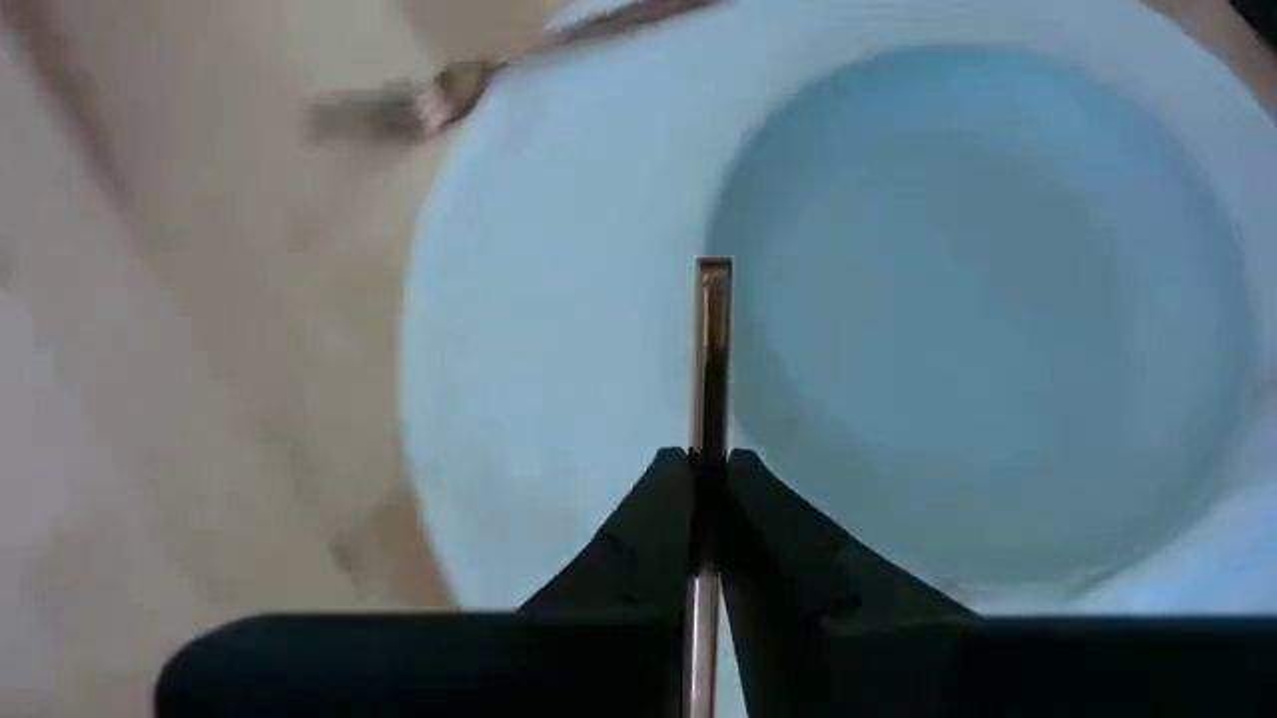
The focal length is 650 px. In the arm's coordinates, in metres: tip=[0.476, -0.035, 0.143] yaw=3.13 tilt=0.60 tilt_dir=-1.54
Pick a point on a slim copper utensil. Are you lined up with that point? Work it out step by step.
Slim copper utensil: pixel (711, 379)
Where the gripper would land if lowered straight down: (682, 504)
Gap right in the picture ≈ 0.001 m
Gap up in the picture ≈ 0.015 m
Picture right, in the arm's axes = (cos(yaw), sin(yaw)) = (cos(3.13), sin(3.13)) = (-1.000, 0.012)
Picture up, in the arm's axes = (-sin(yaw), cos(yaw)) = (-0.012, -1.000)
Move = gap right · picture right + gap up · picture up = 0.001 · (-1.000, 0.012) + 0.015 · (-0.012, -1.000) = (-0.001, -0.015) m
New position = tip + move = (0.476, -0.035) + (-0.001, -0.015) = (0.475, -0.050) m
Distance to move = √((-0.001)² + (-0.015)²) = 0.015 m
Lined up (within 0.02 m)? 0.015 < 0.02, so yes
